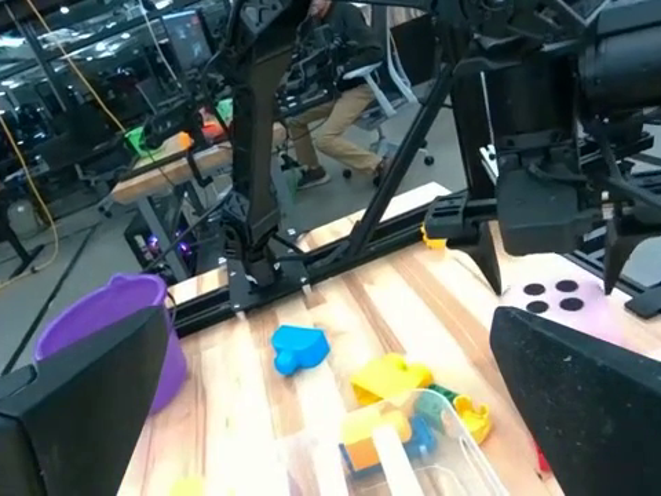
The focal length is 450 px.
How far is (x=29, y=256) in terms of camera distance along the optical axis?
423.5cm

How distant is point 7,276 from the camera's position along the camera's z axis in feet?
12.819

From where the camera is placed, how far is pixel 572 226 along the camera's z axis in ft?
1.015

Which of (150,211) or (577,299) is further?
(150,211)

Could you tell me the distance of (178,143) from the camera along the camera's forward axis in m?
1.974

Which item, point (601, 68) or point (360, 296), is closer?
point (601, 68)

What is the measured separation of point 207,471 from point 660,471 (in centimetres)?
46.3

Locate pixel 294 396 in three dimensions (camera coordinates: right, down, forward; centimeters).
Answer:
(-4.3, 17.0, 50.7)

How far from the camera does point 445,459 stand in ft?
1.258

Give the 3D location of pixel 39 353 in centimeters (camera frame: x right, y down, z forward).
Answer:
(-34.2, 12.4, 49.2)

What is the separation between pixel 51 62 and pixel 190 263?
9.730 ft

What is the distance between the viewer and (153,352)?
94 mm

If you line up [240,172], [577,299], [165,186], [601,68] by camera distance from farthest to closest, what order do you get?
[165,186]
[240,172]
[577,299]
[601,68]

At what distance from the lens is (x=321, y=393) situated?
0.498 metres

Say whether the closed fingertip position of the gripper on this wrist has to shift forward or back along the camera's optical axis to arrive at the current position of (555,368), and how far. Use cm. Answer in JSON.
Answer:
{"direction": "back", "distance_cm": 2.2}

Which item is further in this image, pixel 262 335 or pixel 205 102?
pixel 205 102

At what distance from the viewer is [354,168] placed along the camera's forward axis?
3.206 metres

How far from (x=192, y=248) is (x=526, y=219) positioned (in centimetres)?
203.8

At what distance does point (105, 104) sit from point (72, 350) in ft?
14.196

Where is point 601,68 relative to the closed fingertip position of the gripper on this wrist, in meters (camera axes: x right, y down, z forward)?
(0.167, -0.132, 0.180)

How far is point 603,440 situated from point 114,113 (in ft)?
13.961

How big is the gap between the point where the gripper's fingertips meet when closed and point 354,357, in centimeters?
43.9

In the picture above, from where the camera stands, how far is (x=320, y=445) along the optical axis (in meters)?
0.356

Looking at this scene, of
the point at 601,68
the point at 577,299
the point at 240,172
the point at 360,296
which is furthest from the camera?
the point at 360,296

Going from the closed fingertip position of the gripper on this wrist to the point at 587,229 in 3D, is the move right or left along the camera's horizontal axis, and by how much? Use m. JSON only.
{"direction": "right", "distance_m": 0.171}

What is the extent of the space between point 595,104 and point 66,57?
4.522m

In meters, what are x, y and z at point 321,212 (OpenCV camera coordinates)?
(-0.067, -0.234, 2.991)
